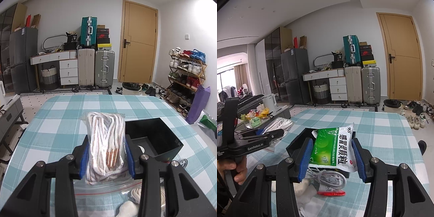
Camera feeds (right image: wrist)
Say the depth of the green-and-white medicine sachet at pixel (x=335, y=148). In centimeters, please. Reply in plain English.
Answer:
The distance between the lens and the green-and-white medicine sachet at pixel (x=335, y=148) is 10.7cm.
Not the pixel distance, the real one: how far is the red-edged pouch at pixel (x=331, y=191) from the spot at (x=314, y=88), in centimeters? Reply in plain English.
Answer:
The direct distance between the red-edged pouch at pixel (x=331, y=191) and the spot at (x=314, y=88) works out to 219.5cm.
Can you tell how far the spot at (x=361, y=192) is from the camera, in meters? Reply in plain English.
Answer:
The camera is separated from the spot at (x=361, y=192) by 0.166m.
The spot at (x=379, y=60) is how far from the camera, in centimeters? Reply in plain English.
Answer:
The spot at (x=379, y=60) lies at roughly 183.6cm from the camera.
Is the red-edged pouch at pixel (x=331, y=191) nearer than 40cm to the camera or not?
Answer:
yep
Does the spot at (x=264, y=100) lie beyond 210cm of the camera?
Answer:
nope
